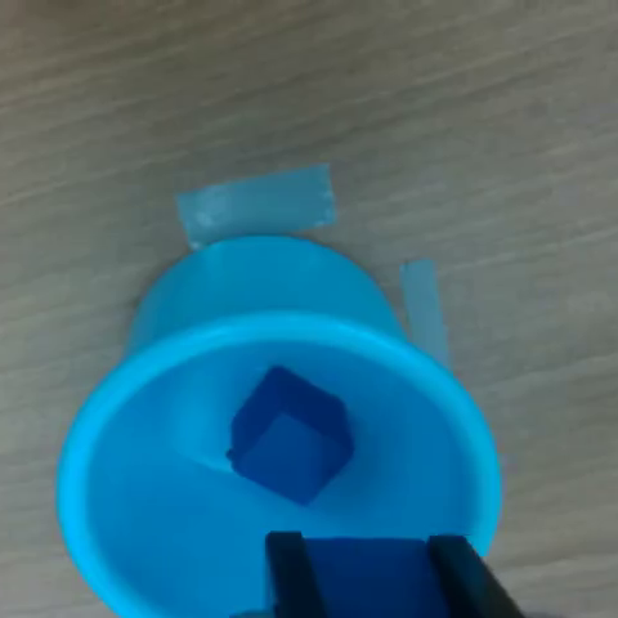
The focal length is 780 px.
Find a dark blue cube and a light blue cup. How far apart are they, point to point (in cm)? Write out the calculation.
Dark blue cube: at (292, 444), depth ≈ 22.3 cm
Light blue cup: at (164, 528), depth ≈ 22.0 cm
Gap in the image plane ≈ 4.3 cm
Depth gap = 22.3 − 22.0 = 0.3 cm
Straight-line distance = √(gap in the image plane² + depth gap²) = √(4.3² + 0.3²) = 4.3 cm
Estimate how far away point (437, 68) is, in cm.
20.8
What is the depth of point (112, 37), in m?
0.21
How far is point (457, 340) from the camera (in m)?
0.24
